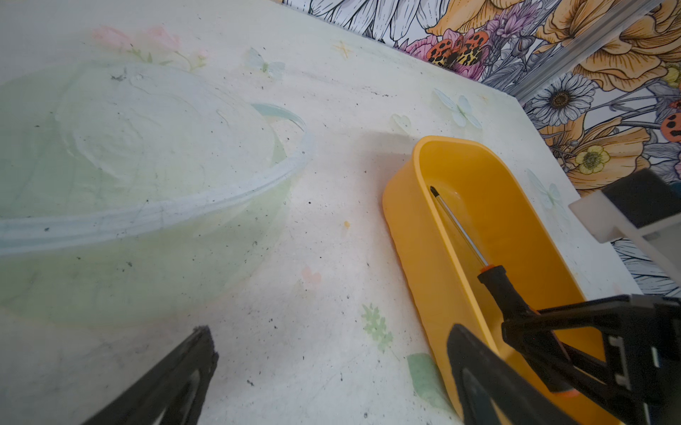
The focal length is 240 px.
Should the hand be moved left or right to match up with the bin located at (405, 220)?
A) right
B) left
A) right

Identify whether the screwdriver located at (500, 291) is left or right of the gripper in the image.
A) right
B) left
A) right

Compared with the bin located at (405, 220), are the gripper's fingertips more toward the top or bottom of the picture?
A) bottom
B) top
A) bottom

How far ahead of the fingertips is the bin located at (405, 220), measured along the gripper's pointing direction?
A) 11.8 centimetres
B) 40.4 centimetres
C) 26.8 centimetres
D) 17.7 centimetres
A) 11.8 centimetres

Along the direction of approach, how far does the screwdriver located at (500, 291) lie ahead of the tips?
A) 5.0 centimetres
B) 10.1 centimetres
B) 10.1 centimetres

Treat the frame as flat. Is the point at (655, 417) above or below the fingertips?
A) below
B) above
A) below

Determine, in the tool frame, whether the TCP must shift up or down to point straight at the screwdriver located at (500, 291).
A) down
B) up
A) down

